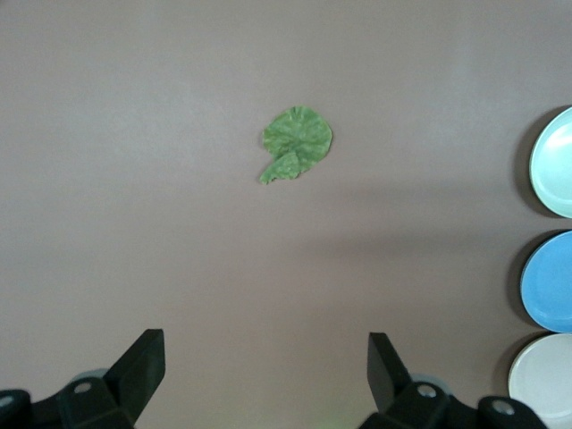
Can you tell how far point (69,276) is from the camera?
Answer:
63.6 centimeters
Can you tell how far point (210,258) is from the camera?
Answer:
63.4 centimeters
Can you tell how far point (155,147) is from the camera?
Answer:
59.7 centimeters
